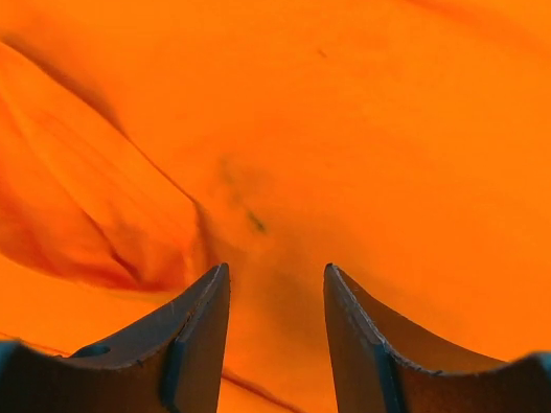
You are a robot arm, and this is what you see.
Q: Which one is less deep in the scene, pixel (x=340, y=113) or pixel (x=358, y=294)?
A: Pixel (x=358, y=294).
Q: Pixel (x=340, y=113) from pixel (x=376, y=310), distance?
A: Roughly 3.8in.
Q: Estimate how far pixel (x=179, y=268) lies from pixel (x=196, y=104) in the physical scene.
A: Roughly 2.8in.
Q: Pixel (x=376, y=310) and pixel (x=363, y=174): which is further from the camera?
A: Pixel (x=363, y=174).
